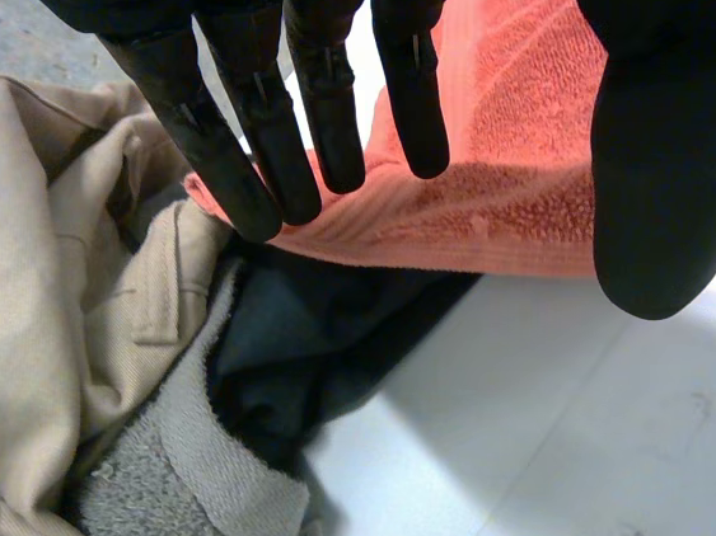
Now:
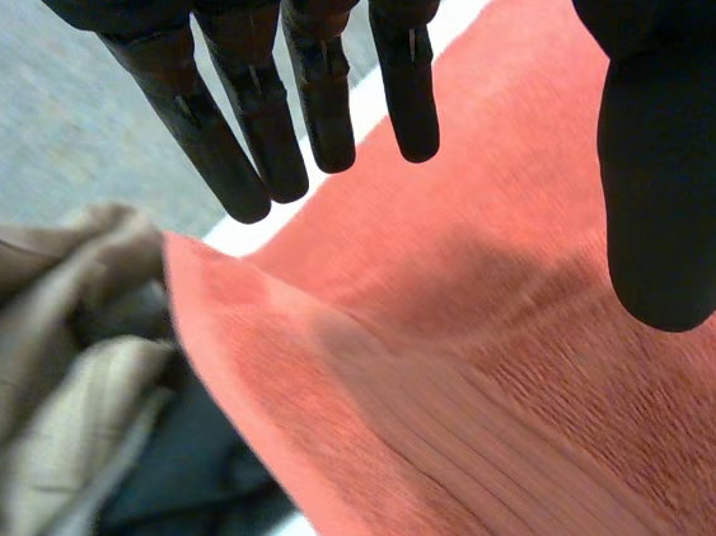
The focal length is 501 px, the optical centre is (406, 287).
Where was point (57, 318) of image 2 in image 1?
[109, 185]
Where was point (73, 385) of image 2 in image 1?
[147, 242]
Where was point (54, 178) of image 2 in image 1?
hidden
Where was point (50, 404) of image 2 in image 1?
[126, 264]
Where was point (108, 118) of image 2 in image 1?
[82, 49]
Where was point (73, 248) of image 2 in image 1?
[106, 121]
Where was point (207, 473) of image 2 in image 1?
[311, 321]
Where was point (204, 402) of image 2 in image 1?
[287, 257]
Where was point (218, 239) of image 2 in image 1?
hidden
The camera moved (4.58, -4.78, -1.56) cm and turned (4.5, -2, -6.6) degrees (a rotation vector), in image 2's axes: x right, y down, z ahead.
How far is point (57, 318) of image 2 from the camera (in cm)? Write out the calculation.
In image 1: (109, 185)
Lens distortion: small
With the camera's turn undone = (109, 185) rotated by (-4.5, 2, 6.6) degrees = (147, 196)
Shift in y = 196 - 318 = -122 px
Pixels from centre = 196 - 287 = -91 px
Depth = (focal length * move down - pixels from centre * move ahead) / shift = (501 * (-4.78) - (-91) * (-1.56)) / (-122) = (-2394.78 - 141.96) / (-122) = -2536.74 / (-122) = 20.8 cm
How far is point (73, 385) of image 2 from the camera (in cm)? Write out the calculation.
In image 1: (147, 242)
Lens distortion: small
With the camera's turn undone = (147, 242) rotated by (-4.5, 2, 6.6) degrees = (175, 254)
Shift in y = 254 - 385 = -131 px
Pixels from centre = 254 - 287 = -33 px
Depth = (focal length * move down - pixels from centre * move ahead) / shift = (501 * (-4.78) - (-33) * (-1.56)) / (-131) = (-2394.78 - 51.48) / (-131) = -2446.26 / (-131) = 18.7 cm
